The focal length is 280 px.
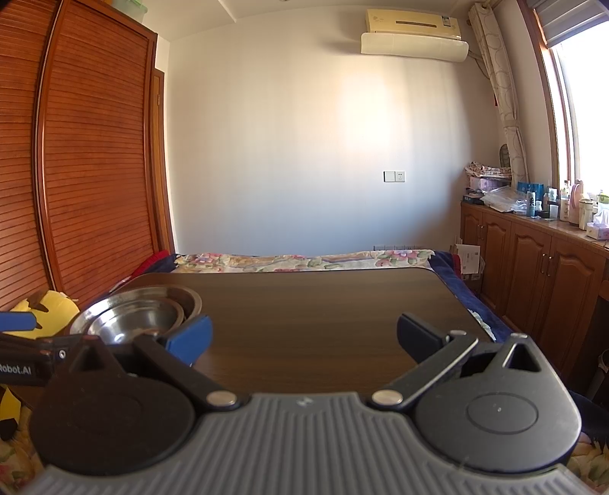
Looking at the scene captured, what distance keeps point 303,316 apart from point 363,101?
2026 mm

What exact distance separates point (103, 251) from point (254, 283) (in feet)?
2.836

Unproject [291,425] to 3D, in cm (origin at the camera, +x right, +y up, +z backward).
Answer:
(-0.3, -3.5, -4.9)

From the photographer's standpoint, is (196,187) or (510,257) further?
(196,187)

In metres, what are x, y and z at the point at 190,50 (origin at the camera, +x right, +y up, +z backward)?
(-1.063, 1.824, -1.939)

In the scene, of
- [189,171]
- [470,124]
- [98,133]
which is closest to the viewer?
[98,133]

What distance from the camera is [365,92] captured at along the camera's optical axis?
1916 millimetres

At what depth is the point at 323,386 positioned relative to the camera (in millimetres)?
261

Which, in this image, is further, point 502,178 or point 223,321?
point 502,178

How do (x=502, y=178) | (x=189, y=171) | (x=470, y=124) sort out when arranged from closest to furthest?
(x=502, y=178)
(x=470, y=124)
(x=189, y=171)

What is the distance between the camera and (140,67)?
1.046 m

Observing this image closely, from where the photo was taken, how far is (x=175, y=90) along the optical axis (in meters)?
2.047

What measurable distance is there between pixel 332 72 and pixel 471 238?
167.0cm

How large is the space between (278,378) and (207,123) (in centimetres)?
232.5

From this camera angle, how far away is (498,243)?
4.894ft

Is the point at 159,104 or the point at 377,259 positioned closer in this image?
the point at 377,259

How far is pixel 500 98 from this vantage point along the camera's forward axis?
1471 millimetres

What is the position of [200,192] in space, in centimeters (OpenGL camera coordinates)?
(-90.3, 49.5, -225.5)

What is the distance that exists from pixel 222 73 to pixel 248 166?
0.887m

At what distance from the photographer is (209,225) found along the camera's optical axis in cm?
231.8

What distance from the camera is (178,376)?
0.207 ft

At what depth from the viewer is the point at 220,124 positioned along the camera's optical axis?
2094 mm

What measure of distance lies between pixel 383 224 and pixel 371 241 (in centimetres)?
17.1
